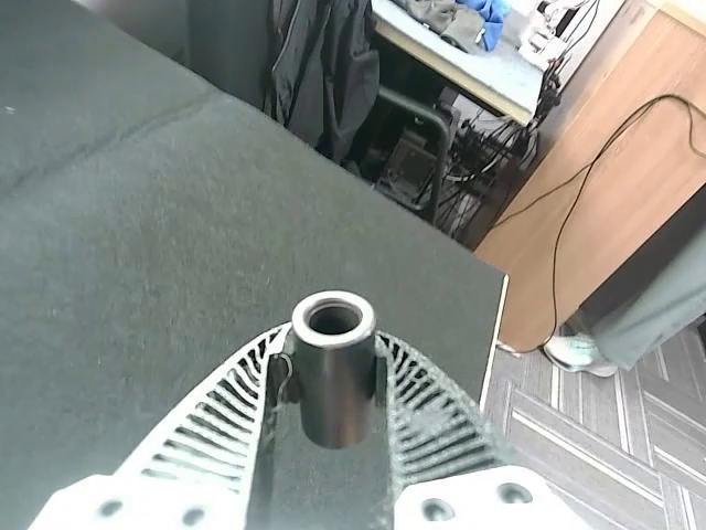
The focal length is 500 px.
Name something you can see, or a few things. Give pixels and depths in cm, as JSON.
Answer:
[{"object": "dark sleeve", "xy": [333, 381], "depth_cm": 11.6}]

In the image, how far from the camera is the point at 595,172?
3.303 ft

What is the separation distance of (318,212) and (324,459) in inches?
7.84

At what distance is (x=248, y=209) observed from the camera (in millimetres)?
358

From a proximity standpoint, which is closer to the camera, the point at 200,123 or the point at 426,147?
the point at 200,123

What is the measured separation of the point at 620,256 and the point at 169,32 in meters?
0.948

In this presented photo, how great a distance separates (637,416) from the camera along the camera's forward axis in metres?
1.385

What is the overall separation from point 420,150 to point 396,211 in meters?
0.905

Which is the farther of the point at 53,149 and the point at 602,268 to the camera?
the point at 602,268

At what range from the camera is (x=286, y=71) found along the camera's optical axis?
0.685m

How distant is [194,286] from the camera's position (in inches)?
11.30

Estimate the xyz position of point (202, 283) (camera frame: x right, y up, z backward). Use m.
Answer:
(-0.085, -0.015, -0.292)

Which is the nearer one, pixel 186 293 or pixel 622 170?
pixel 186 293

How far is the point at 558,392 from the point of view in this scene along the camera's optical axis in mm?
1324

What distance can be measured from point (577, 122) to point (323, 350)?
1.035 meters

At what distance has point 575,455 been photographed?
1.185 metres

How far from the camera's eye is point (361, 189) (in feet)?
1.455

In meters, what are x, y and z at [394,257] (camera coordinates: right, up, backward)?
(0.036, 0.000, -0.389)
